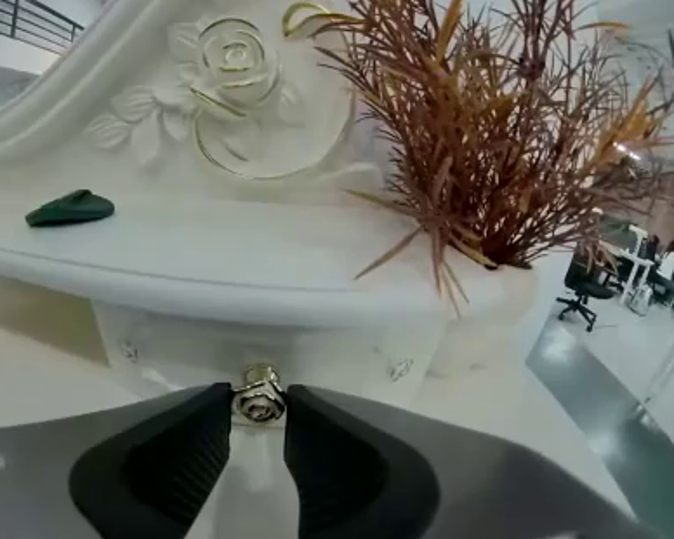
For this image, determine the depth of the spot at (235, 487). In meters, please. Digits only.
0.089
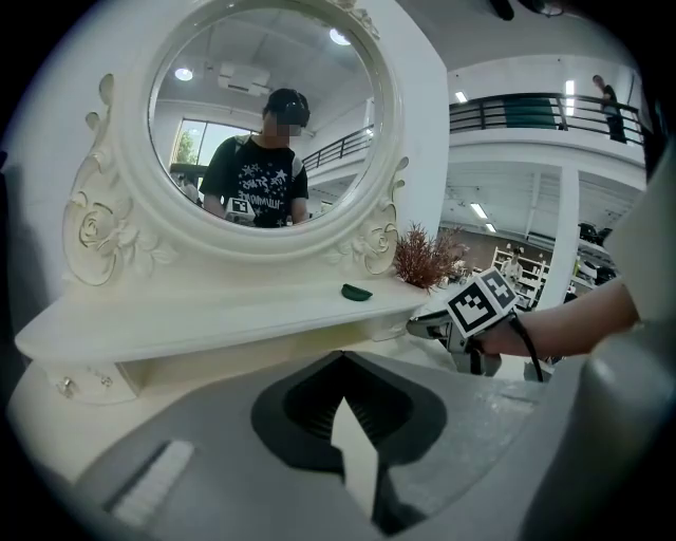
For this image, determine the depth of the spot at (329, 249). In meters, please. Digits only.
0.295
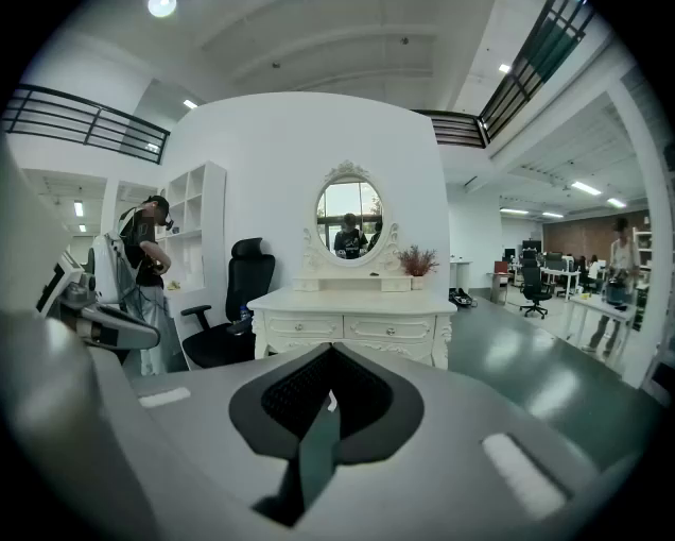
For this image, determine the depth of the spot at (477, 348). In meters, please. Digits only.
1.299
